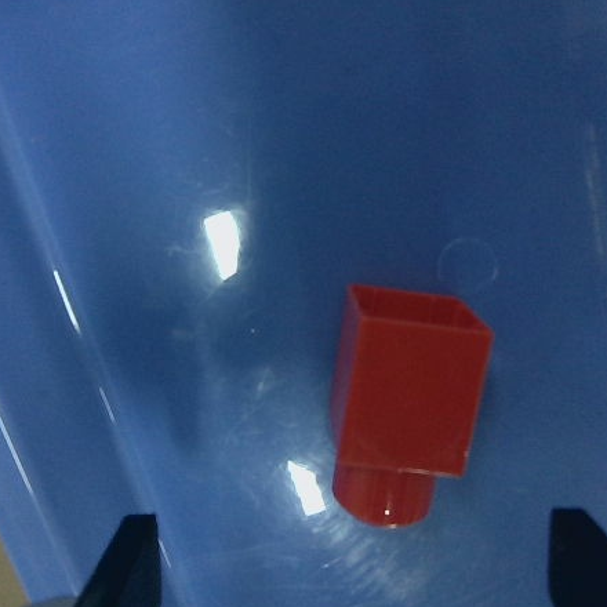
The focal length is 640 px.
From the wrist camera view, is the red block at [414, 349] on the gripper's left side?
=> no
